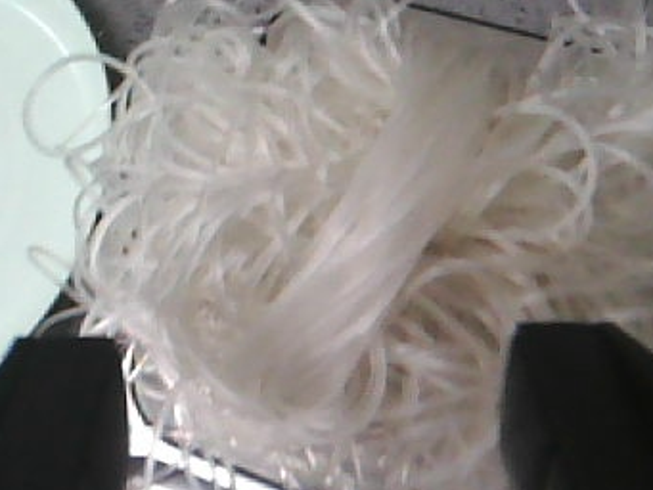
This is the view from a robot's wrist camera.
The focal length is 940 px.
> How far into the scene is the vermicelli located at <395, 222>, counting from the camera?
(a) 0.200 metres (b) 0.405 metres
a
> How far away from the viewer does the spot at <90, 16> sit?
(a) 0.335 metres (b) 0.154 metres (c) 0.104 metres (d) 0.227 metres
a
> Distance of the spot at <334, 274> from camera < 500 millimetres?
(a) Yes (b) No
a
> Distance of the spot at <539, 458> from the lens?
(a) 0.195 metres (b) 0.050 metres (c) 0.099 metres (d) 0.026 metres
c
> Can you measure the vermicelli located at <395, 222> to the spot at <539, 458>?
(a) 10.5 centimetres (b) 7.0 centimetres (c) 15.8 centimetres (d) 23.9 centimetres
a
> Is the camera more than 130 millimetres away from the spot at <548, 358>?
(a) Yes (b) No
b
